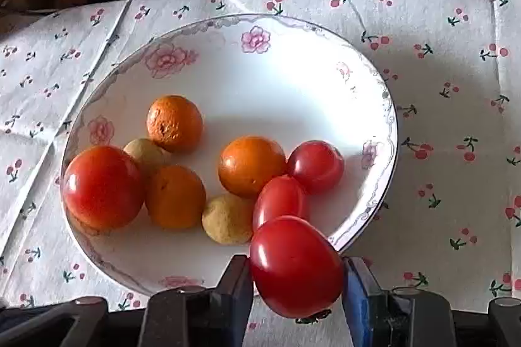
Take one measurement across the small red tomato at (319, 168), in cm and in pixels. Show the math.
True size ≈ 2.7 cm
Edge pixels: (298, 146), (335, 185)
Size in pixels = √((335 − 298)² + (185 − 146)²) = 54 px
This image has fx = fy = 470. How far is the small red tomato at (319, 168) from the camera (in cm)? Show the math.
Depth = focal length × true size ÷ size in pixels = 470 × 2.7 ÷ 54 = 23.5 cm
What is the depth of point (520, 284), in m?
0.211
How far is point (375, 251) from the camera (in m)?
0.233
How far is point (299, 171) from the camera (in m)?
0.230
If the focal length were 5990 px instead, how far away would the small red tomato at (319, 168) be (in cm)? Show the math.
Depth = focal length × true size ÷ size in pixels = 5990 × 2.7 ÷ 54 = 299.5 cm
